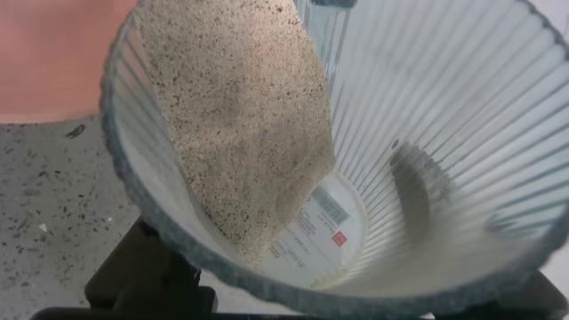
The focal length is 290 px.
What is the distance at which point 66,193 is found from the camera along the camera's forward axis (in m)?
0.168

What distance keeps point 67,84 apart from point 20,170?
0.071 meters

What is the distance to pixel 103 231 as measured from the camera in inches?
7.62

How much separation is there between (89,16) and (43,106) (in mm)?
57

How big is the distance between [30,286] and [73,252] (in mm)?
25

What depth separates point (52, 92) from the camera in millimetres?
105

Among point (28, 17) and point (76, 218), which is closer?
point (28, 17)

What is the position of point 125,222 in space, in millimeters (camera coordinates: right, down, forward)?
(-112, 43, 206)

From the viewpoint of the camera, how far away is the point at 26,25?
0.398 feet

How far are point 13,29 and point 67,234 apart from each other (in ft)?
0.376

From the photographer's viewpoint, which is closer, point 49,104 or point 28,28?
point 49,104

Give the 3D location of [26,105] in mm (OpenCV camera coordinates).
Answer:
(-87, -20, 97)

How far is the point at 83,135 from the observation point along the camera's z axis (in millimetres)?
168

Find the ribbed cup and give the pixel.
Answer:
(444, 133)

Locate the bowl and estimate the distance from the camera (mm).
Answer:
(53, 53), 119 mm

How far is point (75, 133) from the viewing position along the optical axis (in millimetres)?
164

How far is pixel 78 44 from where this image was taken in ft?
0.407

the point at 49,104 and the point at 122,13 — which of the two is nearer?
the point at 49,104

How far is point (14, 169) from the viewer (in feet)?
0.473
